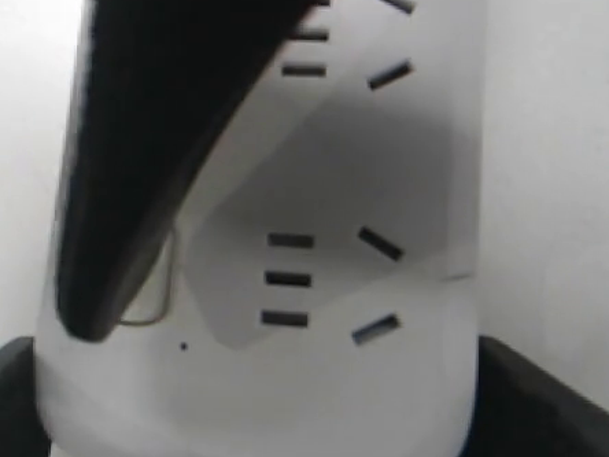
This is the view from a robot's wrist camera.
> What distance separates pixel column 458, row 276 from the end switch at pixel column 154, row 295?
A: 7.7 centimetres B: 2.9 centimetres C: 4.8 centimetres D: 12.4 centimetres
C: 4.8 centimetres
> What's the range from the camera to pixel column 237, row 378?
A: 10.2 centimetres B: 7.1 centimetres
A: 10.2 centimetres
> In this image, is pixel column 410, row 109 over 22 centimetres away from the camera?
A: No B: Yes
A: No
> Find the distance between the end switch at pixel column 154, row 295 and the camera.
A: 5.2 centimetres B: 10.6 centimetres
B: 10.6 centimetres
> nearer the camera? pixel column 406, row 430 or pixel column 40, row 91
A: pixel column 40, row 91 B: pixel column 406, row 430
B: pixel column 406, row 430
> Estimate the camera's range to pixel column 240, row 191.
A: 18.7 centimetres B: 11.0 centimetres
B: 11.0 centimetres
> From this vantage point, how far off is pixel column 458, row 276?
A: 10.6 centimetres B: 5.3 centimetres
A: 10.6 centimetres
